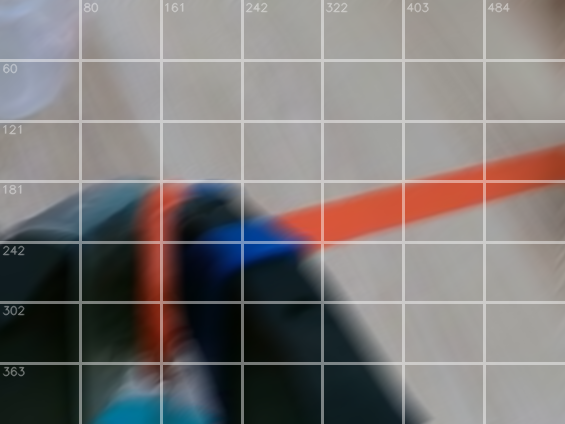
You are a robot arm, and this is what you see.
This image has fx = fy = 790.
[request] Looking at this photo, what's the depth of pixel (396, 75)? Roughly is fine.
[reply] 0.42 m
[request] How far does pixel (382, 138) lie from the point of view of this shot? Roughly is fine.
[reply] 0.39 m
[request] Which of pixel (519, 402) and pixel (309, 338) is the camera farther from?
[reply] pixel (519, 402)
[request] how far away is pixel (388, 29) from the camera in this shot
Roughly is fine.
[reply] 0.44 m
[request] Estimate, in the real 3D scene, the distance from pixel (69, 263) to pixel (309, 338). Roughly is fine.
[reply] 0.03 m
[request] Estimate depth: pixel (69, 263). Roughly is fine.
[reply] 0.10 m
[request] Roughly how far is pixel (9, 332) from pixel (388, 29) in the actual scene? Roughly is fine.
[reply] 0.38 m
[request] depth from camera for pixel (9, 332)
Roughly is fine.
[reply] 0.08 m
